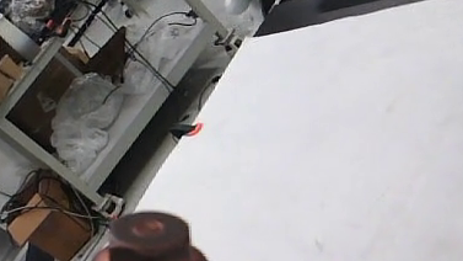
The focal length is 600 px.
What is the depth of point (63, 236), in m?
2.33
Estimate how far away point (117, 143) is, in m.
2.43
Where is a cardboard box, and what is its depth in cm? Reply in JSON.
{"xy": [53, 230], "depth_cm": 230.3}
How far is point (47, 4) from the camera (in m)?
2.22
